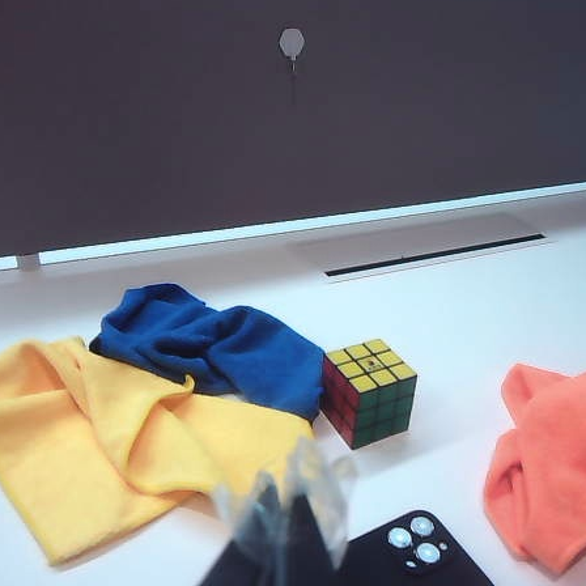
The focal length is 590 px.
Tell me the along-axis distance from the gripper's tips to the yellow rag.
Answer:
27.4 cm
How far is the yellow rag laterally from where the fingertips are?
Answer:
Left 19.2 cm
